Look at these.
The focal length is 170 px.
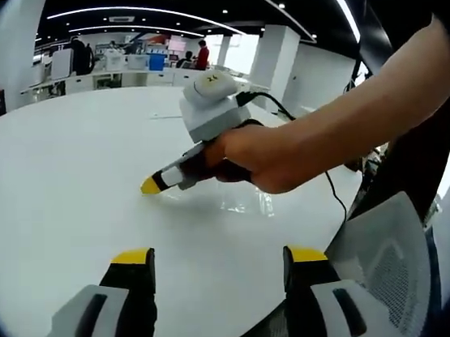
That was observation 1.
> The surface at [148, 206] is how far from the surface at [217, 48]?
736.5 centimetres
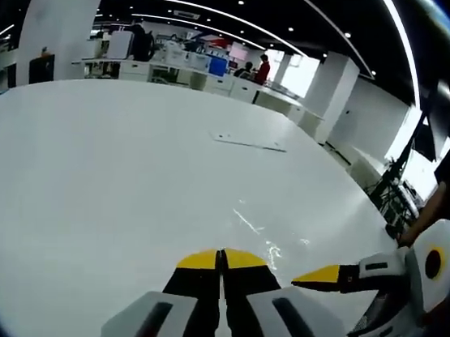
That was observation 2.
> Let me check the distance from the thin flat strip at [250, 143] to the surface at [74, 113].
59.5 centimetres
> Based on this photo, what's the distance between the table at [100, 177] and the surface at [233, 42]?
763.2 centimetres
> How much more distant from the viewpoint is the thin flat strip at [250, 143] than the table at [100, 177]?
31.8 centimetres
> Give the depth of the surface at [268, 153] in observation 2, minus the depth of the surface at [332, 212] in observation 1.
21.3 centimetres
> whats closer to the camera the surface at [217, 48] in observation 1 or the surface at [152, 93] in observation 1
the surface at [152, 93] in observation 1
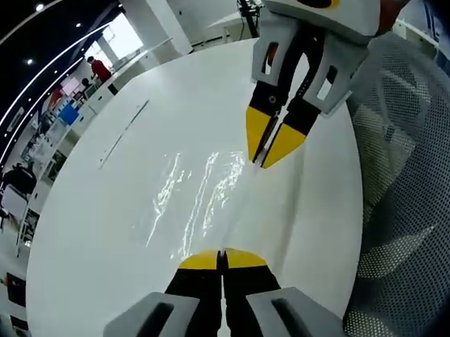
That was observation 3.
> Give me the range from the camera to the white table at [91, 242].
26.1 centimetres
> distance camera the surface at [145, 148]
36.8 centimetres
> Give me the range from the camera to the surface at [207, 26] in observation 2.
498.4 centimetres
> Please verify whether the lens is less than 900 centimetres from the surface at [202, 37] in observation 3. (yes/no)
yes
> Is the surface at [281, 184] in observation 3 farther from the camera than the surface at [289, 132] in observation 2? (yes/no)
no
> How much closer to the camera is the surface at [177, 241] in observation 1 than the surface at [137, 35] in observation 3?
332.2 centimetres
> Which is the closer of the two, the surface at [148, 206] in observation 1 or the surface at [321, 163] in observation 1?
the surface at [321, 163] in observation 1
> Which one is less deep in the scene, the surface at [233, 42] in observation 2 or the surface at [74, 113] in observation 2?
the surface at [74, 113] in observation 2
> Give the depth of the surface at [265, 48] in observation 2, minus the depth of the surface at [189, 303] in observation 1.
585.4 centimetres
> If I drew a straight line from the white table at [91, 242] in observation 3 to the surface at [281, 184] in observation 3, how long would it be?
38.7 centimetres
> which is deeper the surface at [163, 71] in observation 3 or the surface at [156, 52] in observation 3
the surface at [156, 52] in observation 3
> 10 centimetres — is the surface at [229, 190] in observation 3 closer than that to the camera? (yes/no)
no
